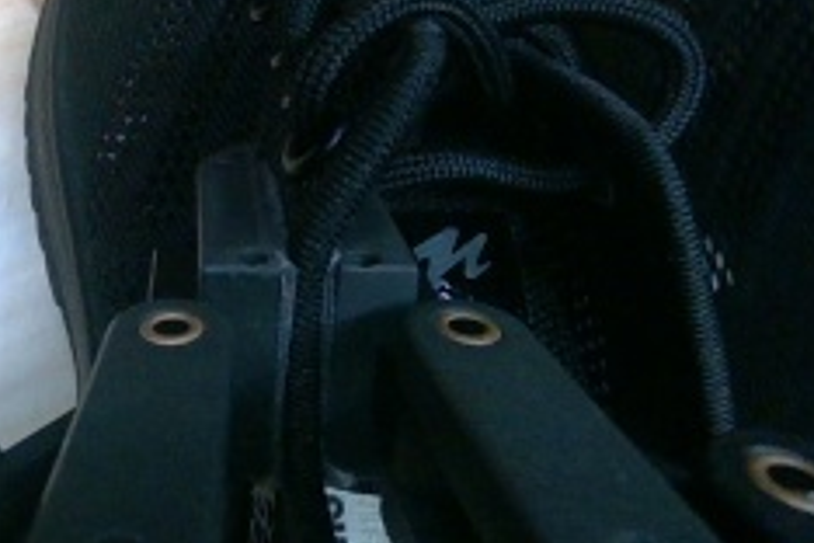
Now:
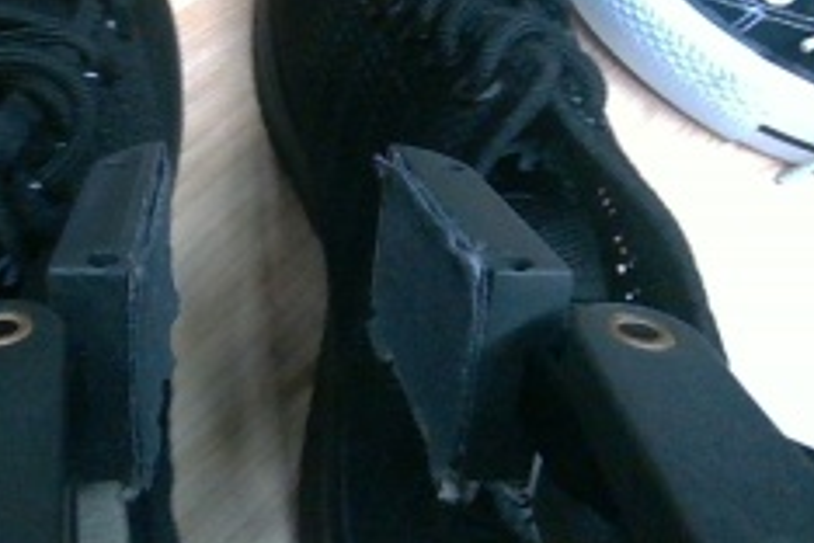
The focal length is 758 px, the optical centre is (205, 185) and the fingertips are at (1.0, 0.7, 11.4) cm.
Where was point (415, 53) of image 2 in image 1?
out of view
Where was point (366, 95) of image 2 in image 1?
[753, 26]
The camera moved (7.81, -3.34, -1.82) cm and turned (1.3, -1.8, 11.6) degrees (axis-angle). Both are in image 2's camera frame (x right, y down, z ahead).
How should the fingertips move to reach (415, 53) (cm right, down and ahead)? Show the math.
Same point in image 1: out of view, so can't triangulate
Depth by eye ≈ 16.6 cm
Right of the camera = (x − centre x) × depth ÷ focal length = (415 − 205) × 16.6 ÷ 758 = 4.6 cm
Down from the camera = (y − centre y) × depth ÷ focal length = (53 − 185) × 16.6 ÷ 758 = -2.9 cm
Offset = (right, down, depth) − fingertips = (4.6, -2.9, 16.6) − (1.0, 0.7, 11.4) = (3.6, -3.6, 5.2) cm
Would closing now pinch that exact spot? no
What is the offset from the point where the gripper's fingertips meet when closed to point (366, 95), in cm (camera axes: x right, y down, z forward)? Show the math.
Same point in image 1: (753, 26)
Lens distortion: small
With the camera's turn undone = (753, 26) rotated by (-1.3, 1.8, -11.6) degrees = (744, -71)
Parallax in x = 744 − 366 = 378 px
Pixels from centre = 744 − 205 = 539 px
Depth = (focal length × move right − pixels from centre × move ahead) ÷ parallax = (758 × 7.81 − 539 × (-1.82)) ÷ 378 = (5919.98 − (-980.98)) ÷ 378 = 6900.96 ÷ 378 = 18.3 cm
Right of the camera = (x − centre x) × depth ÷ focal length = (366 − 205) × 18.3 ÷ 758 = 3.9 cm
Down from the camera = (y − centre y) × depth ÷ focal length = (95 − 185) × 18.3 ÷ 758 = -2.2 cm
Offset = (right, down, depth) − fingertips = (3.9, -2.2, 18.3) − (1.0, 0.7, 11.4) = (2.9, -2.9, 6.9) cm
Would closing now pinch that exact spot? no
